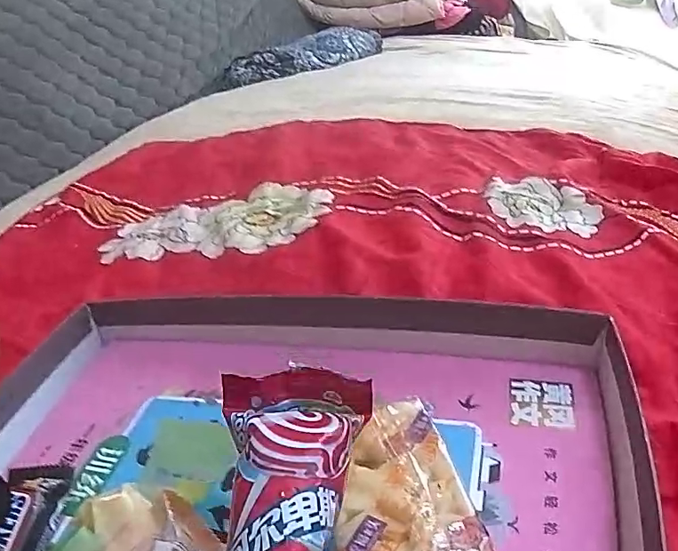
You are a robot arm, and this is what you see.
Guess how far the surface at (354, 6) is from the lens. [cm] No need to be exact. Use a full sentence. The camera is separated from the surface at (354, 6) by 169 centimetres.
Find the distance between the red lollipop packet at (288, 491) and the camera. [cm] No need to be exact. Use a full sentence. Relative to the camera, the red lollipop packet at (288, 491) sits at a depth of 11 centimetres.
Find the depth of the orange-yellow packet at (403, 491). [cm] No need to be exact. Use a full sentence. The z-distance from the camera to the orange-yellow packet at (403, 491) is 16 centimetres.
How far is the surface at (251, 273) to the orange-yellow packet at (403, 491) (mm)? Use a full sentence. The actual distance between the surface at (251, 273) and the orange-yellow packet at (403, 491) is close to 231 millimetres.
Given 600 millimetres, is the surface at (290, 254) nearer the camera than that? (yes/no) Yes
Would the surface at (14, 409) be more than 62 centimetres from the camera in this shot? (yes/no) No
